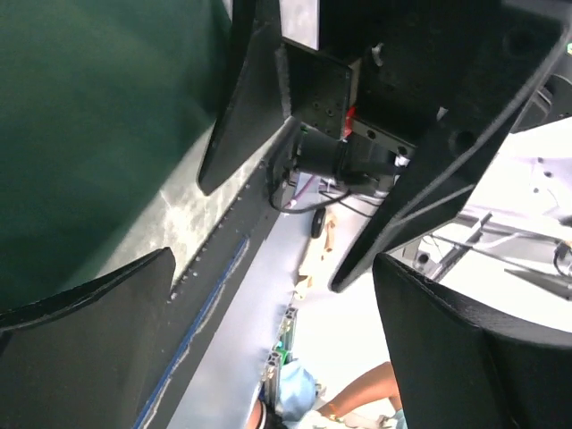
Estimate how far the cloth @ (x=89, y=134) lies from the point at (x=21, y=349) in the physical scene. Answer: The point at (x=21, y=349) and the cloth @ (x=89, y=134) are 110 millimeters apart.
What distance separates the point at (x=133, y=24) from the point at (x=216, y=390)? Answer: Straight-line distance, the point at (x=133, y=24) to the point at (x=216, y=390): 408 millimeters.
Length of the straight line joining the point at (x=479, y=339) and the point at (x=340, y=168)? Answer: The distance of the point at (x=479, y=339) from the point at (x=340, y=168) is about 404 millimeters.
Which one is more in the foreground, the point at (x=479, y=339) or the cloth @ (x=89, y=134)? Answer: Out of the point at (x=479, y=339) and the cloth @ (x=89, y=134), closest to the camera is the point at (x=479, y=339).
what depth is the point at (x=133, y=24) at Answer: Relative to the camera, the point at (x=133, y=24) sits at a depth of 156 millimeters.
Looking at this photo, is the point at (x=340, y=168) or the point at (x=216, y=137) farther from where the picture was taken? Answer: Given the point at (x=340, y=168) and the point at (x=216, y=137), the farther one from the lens is the point at (x=340, y=168).
